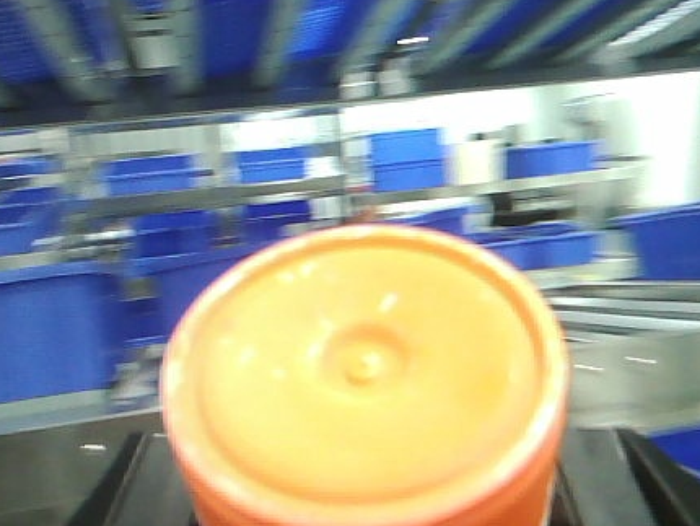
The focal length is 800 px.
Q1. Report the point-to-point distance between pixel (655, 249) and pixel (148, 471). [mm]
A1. ~1768 millimetres.

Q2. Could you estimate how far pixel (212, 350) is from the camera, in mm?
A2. ~92 millimetres.

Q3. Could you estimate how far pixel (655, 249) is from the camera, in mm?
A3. ~1732 millimetres.

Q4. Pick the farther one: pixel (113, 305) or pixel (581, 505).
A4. Pixel (113, 305).

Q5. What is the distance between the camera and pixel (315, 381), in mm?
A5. ~87 millimetres.

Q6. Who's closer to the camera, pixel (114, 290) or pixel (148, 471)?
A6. Pixel (148, 471).

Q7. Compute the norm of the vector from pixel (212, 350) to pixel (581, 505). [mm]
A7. ~46 millimetres.

